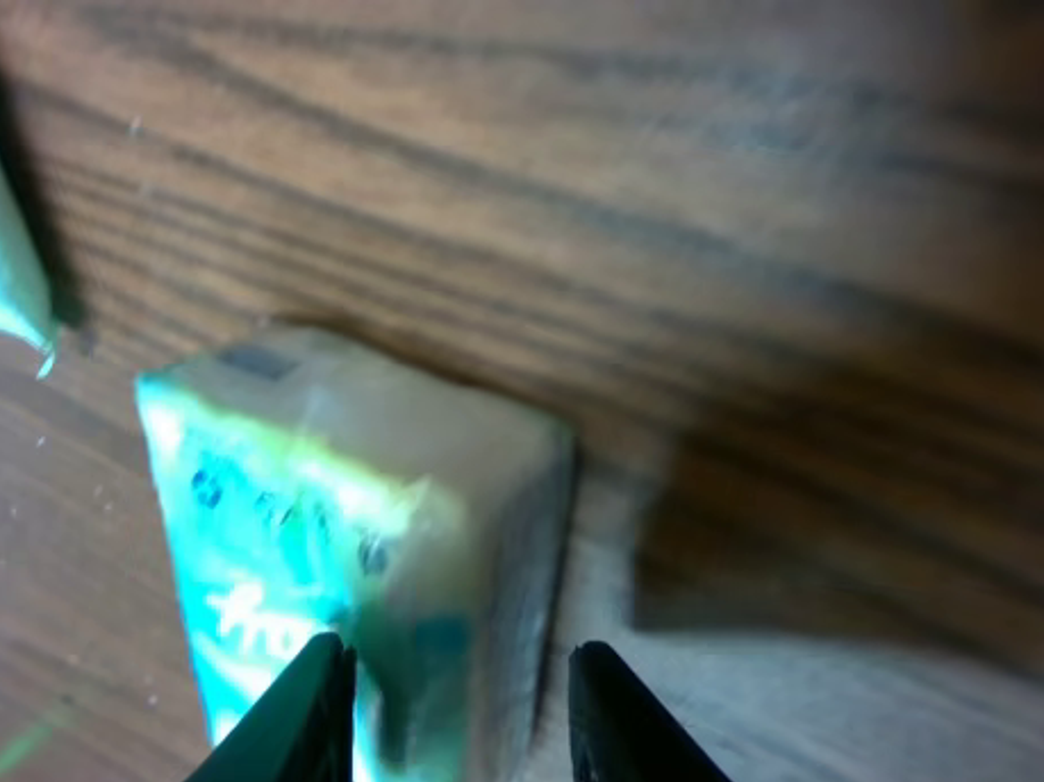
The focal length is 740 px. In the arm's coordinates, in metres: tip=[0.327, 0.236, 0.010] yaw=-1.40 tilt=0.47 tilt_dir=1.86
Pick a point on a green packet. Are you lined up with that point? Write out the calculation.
Green packet: pixel (365, 480)
Spot straight below the gripper: (480, 677)
Error right in the picture ≈ -0.011 m
Error up in the picture ≈ 0.030 m
Picture right, in the arm's axes = (cos(yaw), sin(yaw)) = (cos(-1.40), sin(-1.40)) = (0.170, -0.985)
Picture up, in the arm's axes = (-sin(yaw), cos(yaw)) = (0.985, 0.170)
Move = error right × picture right + error up × picture up = -0.011 × (0.170, -0.985) + 0.030 × (0.985, 0.170) = (0.028, 0.016) m
Target = tip + move = (0.327, 0.236) + (0.028, 0.016) = (0.355, 0.252) m
Length of the move = √(0.028² + 0.016²) = 0.032 m
Lined up (within 0.02 m)? 0.032 ≥ 0.02, so no
